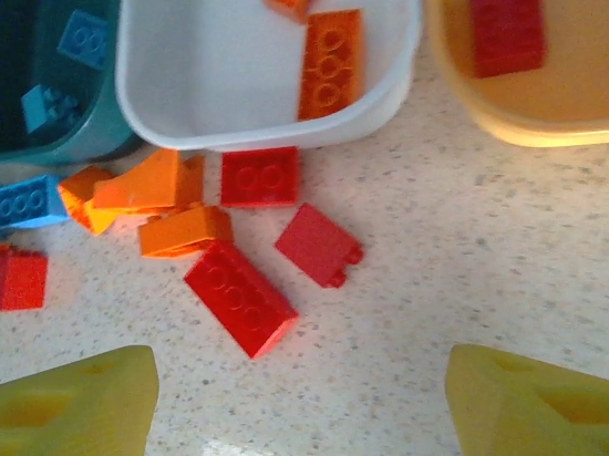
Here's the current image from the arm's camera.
Prompt: When the wrist drifts right in the image from above the red lego located at column 312, row 240, is it going toward or away from the blue brick located at column 84, row 40?
Response: away from

Prompt: If the image were rotated by four quarter turns, would the blue brick located at column 84, row 40 sit on the left or right?
Response: left

Prompt: For a loop over y counting down from height-1 in top-left-origin pixel coordinates, which is reached first, the red lego located at column 312, row 240 or the blue brick located at column 84, row 40?
Response: the red lego

